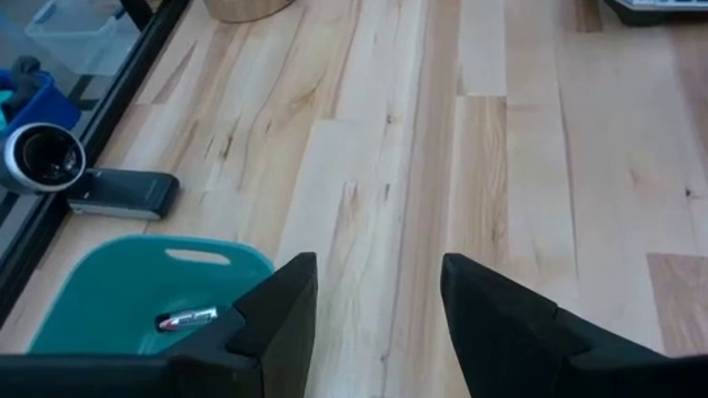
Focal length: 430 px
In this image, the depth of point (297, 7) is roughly 516mm.
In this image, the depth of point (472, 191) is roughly 337mm.
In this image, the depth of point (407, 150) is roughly 370mm.
